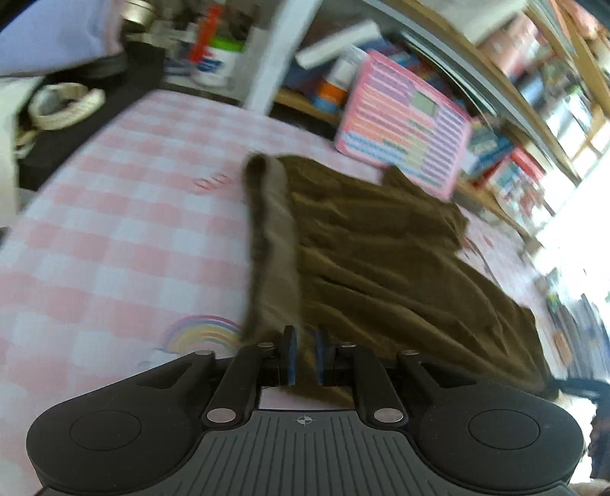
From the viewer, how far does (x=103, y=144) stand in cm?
24.2

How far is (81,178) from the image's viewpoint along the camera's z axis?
0.661 feet

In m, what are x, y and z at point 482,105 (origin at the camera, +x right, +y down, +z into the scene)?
(0.383, -0.342, 0.464)

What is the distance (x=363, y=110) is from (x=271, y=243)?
36.3 cm

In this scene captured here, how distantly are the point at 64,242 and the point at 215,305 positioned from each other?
0.133m

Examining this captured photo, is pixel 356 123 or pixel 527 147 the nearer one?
pixel 356 123

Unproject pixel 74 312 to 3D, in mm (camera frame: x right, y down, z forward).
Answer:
(-150, 32, 137)

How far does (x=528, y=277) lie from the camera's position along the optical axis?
1.930ft

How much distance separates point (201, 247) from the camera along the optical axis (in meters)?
0.219

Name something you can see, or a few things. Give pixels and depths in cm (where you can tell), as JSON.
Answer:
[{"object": "pink checked mat", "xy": [114, 248], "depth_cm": 18.1}, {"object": "brown garment", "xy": [381, 267]}]

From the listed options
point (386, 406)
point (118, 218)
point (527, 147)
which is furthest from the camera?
point (527, 147)

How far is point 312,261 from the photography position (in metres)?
0.235

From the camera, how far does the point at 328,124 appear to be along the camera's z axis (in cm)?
51.5

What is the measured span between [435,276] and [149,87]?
501mm

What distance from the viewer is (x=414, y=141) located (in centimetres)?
50.2

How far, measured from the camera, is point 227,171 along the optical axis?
30.0 centimetres

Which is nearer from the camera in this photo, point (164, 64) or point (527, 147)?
point (164, 64)

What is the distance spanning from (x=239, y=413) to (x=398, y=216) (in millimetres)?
290
